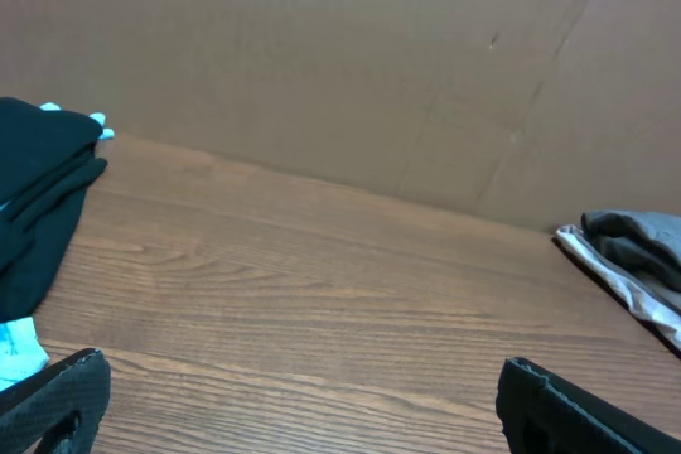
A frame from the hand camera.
how far do I still have to push forward to be even with the black cloth at column 6, row 153
Answer: 32.6 centimetres
Measure the sideways offset of the black cloth at column 6, row 153 from the jaws.
Answer: Left by 30.0 centimetres
